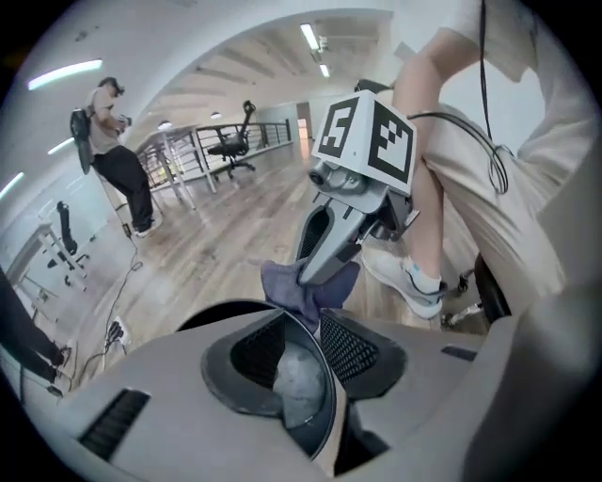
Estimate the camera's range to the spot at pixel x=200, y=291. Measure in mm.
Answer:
475 millimeters
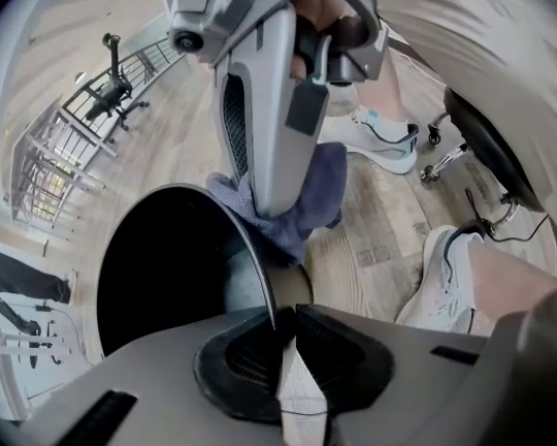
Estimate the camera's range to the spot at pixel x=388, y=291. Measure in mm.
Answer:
246 millimeters
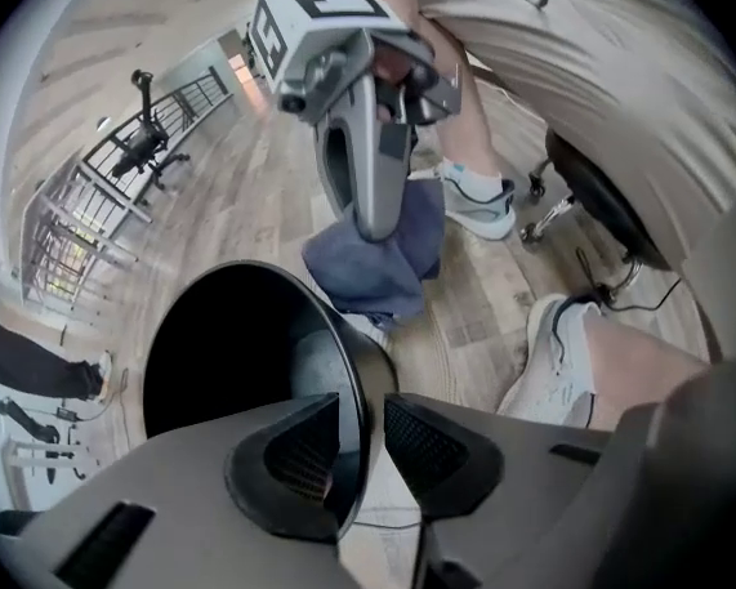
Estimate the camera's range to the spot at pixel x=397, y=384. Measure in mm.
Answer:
302 millimeters
